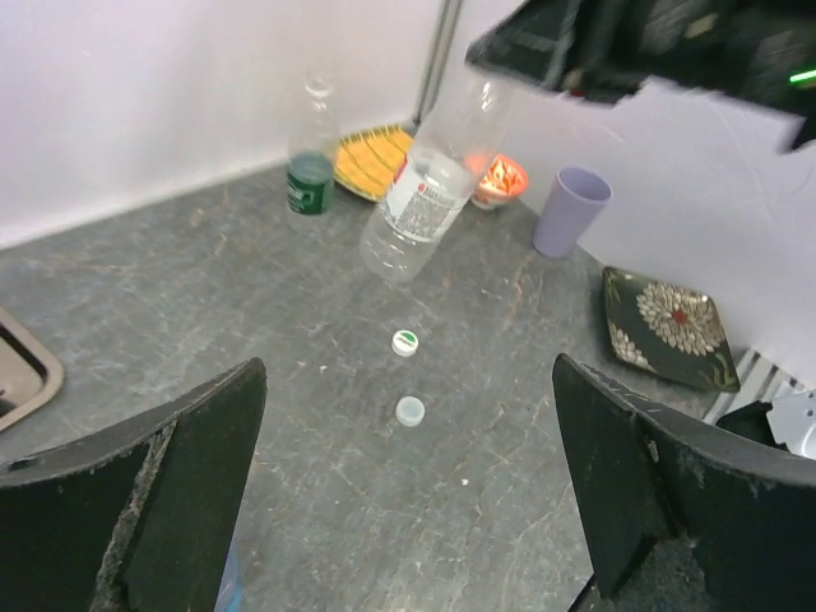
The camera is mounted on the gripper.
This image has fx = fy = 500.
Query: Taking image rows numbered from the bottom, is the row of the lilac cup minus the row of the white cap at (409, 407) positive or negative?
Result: Positive.
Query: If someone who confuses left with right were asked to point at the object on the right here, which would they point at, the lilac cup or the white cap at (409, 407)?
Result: The white cap.
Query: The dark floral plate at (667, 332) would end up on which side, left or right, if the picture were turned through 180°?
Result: Left.
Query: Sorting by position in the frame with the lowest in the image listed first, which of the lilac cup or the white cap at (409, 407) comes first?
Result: The white cap.
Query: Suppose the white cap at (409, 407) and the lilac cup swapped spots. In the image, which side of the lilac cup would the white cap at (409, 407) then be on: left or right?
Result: Right.
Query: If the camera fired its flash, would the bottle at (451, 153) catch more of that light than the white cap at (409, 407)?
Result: Yes.
